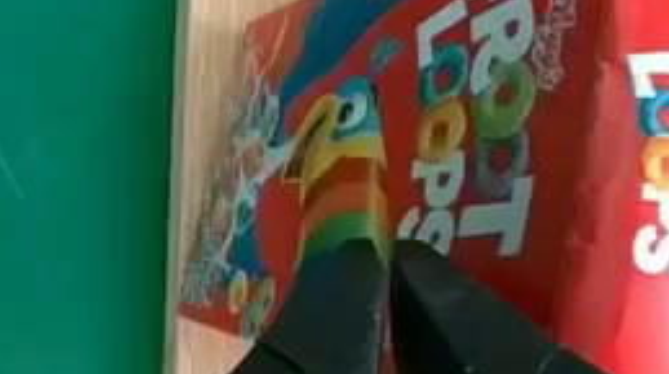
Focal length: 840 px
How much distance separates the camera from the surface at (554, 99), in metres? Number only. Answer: 0.099
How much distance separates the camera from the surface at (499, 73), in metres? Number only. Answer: 0.109
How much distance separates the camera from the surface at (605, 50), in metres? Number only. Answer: 0.095
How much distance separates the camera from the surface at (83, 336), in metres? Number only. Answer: 0.227
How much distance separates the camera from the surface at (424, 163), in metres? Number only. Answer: 0.120
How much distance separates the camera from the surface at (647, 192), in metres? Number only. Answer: 0.096
